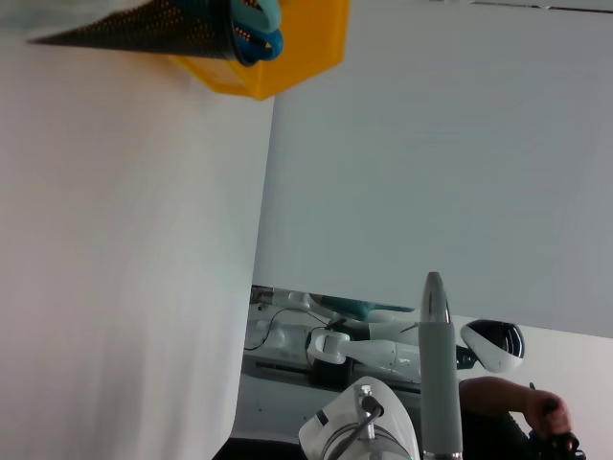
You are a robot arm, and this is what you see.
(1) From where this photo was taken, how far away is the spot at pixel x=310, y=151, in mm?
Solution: about 789 mm
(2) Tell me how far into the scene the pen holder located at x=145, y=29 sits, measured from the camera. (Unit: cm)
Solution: about 24 cm
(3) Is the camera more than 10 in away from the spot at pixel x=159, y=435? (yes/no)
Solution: yes
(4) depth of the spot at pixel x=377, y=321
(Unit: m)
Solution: about 2.14 m
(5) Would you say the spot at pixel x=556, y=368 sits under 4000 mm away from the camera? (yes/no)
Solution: yes
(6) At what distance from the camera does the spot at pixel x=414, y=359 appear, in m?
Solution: about 1.83 m
